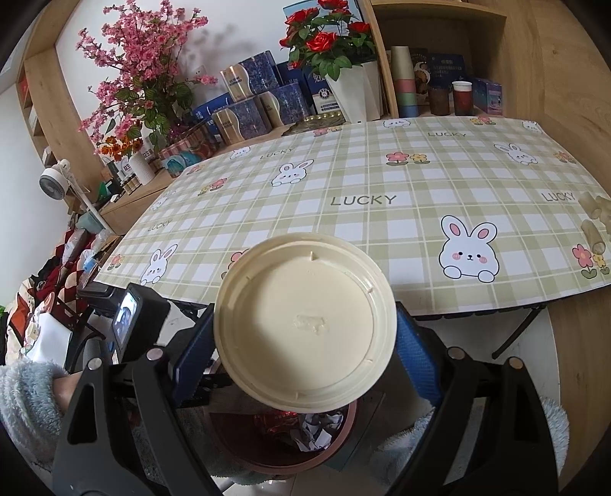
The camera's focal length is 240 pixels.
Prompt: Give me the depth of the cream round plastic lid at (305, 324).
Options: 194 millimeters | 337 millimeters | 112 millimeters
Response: 112 millimeters

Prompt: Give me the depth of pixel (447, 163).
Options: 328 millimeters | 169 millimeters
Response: 328 millimeters

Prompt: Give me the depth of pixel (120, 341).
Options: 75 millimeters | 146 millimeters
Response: 146 millimeters

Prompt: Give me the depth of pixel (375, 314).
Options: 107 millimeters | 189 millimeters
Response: 107 millimeters

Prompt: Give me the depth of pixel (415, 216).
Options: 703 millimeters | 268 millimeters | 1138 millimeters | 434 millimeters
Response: 268 millimeters

